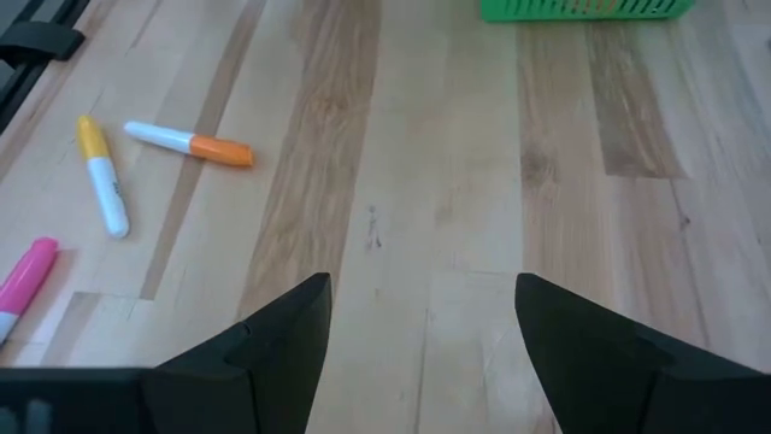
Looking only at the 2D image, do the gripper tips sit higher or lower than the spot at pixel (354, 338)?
The gripper tips are higher in the 2D image.
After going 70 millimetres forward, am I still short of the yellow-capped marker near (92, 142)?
Yep
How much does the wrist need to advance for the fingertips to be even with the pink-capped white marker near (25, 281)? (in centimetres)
Approximately 7.0 centimetres.
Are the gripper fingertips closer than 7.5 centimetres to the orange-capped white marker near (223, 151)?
Nope
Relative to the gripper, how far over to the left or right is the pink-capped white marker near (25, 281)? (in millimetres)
About 187 millimetres to the left, I think.
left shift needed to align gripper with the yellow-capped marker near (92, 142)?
Yep
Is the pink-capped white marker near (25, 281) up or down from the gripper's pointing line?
You'd move down.
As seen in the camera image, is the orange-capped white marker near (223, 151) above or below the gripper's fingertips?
The orange-capped white marker near (223, 151) appears above the gripper's fingertips in the camera image.
